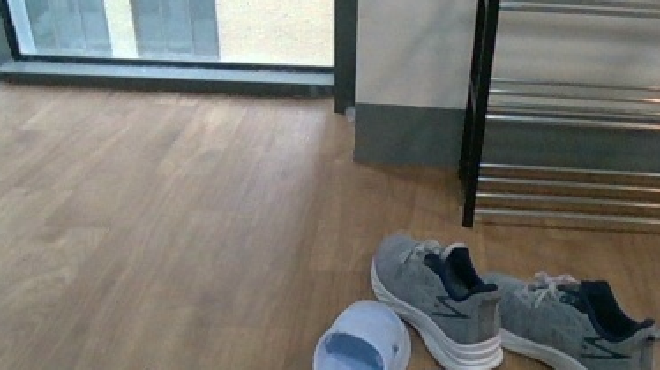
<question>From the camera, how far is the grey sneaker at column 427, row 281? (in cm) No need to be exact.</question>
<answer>That's 89 cm.</answer>
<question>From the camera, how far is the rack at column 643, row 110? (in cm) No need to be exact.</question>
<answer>That's 128 cm.</answer>
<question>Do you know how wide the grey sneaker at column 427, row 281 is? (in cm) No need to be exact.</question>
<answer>About 11 cm, judging by the image.</answer>
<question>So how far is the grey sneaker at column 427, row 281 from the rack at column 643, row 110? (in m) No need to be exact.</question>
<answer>It's about 0.64 m.</answer>
